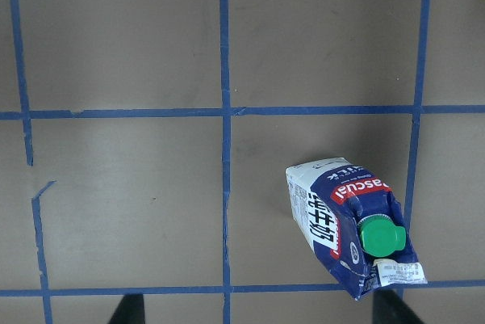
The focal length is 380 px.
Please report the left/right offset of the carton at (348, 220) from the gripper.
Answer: right 84 mm
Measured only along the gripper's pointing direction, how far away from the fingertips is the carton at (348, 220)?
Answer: 143 mm
